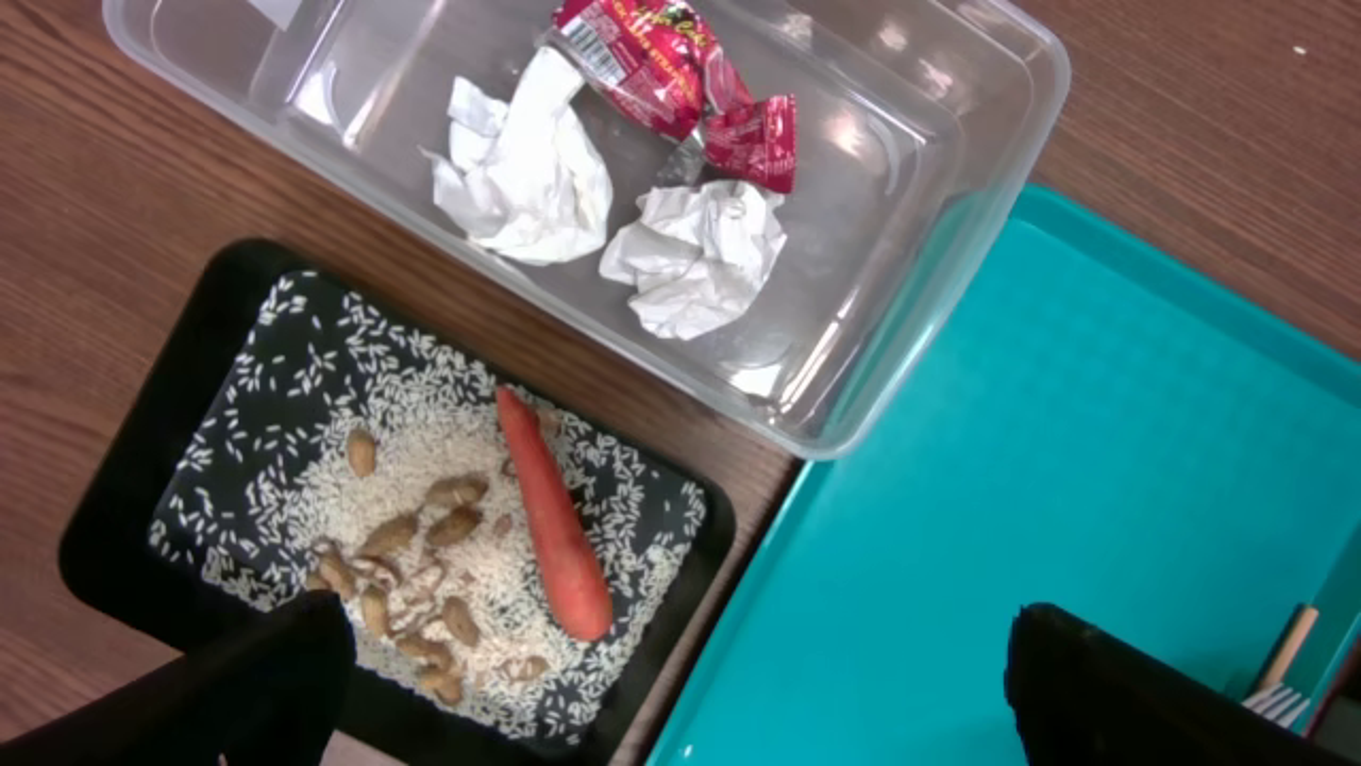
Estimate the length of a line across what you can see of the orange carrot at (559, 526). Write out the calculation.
Actual span ~ 11.6 cm
Edges: (528, 407), (589, 639)
Apparent span = sqrt((589 - 528)**2 + (639 - 407)**2) = 240 px
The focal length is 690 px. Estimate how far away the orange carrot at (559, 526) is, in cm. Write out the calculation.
Depth = focal length * actual span / apparent span = 690 * 11.6 / 240 = 33.4 cm
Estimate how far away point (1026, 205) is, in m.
0.353
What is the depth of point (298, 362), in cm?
34.4
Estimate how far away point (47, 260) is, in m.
0.340
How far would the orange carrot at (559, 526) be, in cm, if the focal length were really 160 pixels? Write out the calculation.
Depth = focal length * actual span / apparent span = 160 * 11.6 / 240 = 7.7 cm
